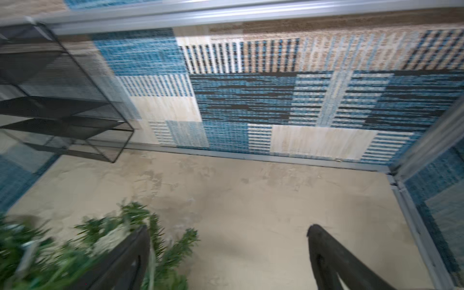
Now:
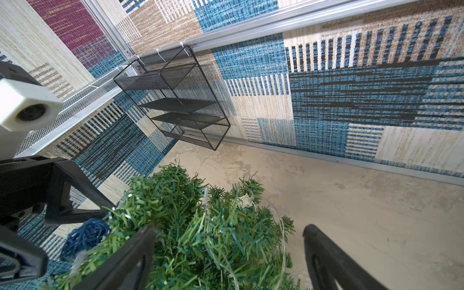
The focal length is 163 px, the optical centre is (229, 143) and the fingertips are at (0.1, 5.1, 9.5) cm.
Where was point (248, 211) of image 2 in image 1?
[96, 260]
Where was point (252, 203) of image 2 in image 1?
[127, 236]
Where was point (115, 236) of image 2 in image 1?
out of view
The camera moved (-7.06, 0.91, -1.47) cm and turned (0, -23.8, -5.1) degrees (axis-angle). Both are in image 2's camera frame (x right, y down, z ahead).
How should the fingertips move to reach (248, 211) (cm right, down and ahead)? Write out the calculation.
Match in image 1: (96, 260)
Lens distortion: small
Corrected for the turn = (96, 260) rotated by (0, 23.8, 5.1) degrees = (177, 229)
Parallax in x = 177 - 248 = -71 px
Pixels from centre = 177 - 229 = -52 px
Depth = (focal length * move right - pixels from centre * move ahead) / parallax = (163 * (-7.06) - (-52) * (-1.47)) / (-71) = (-1150.78 - 76.44) / (-71) = -1227.22 / (-71) = 17.3 cm
Right of the camera: about 2.0 cm
Down from the camera: about 6.7 cm
Offset = (right, down, depth) - fingertips = (2.0, 6.7, 17.3) - (0.1, 5.1, 9.5) = (1.9, 1.6, 7.8) cm
If I closed now, would that point be between the fingertips? no
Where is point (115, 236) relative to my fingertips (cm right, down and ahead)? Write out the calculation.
Match in image 1: out of view, so can't triangulate
Estimated depth: about 12.9 cm
Right of the camera: about -9.0 cm
Down from the camera: about 6.9 cm
Offset = (right, down, depth) - fingertips = (-9.0, 6.9, 12.9) - (0.1, 5.1, 9.5) = (-9.1, 1.8, 3.4) cm
If I closed now, would that point be between the fingertips? no
